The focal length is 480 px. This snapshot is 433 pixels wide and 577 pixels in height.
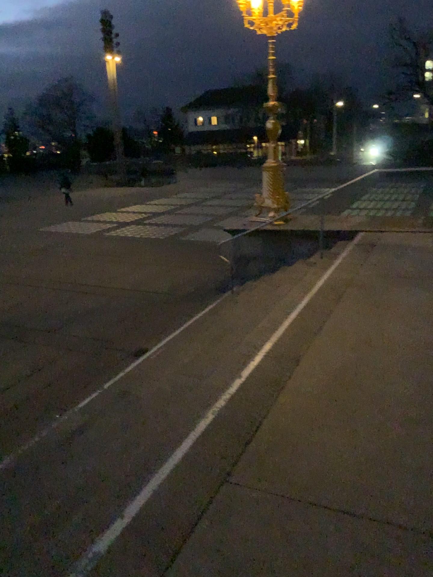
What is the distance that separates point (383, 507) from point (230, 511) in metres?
0.64

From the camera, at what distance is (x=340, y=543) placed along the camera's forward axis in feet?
6.06

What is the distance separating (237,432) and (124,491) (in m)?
0.65

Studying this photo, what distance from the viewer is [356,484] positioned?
2.14m

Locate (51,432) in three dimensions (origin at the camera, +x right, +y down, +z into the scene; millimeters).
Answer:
(-1382, 1273, 4059)

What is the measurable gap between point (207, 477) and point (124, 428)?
1.18 m

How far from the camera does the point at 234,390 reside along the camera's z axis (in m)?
3.01

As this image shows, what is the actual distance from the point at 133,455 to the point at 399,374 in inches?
67.5

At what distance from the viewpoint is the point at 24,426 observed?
4695 millimetres

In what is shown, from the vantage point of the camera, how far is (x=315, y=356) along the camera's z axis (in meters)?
3.41

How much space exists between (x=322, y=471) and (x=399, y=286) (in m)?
2.86

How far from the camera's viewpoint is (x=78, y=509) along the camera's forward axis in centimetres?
231

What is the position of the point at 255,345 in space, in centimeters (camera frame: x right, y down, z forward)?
(31, 50, 384)

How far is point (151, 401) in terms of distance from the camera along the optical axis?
3586mm

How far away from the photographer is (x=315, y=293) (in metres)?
4.76

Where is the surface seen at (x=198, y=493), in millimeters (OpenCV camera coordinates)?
(-76, 947, 2152)

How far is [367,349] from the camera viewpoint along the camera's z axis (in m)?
3.44
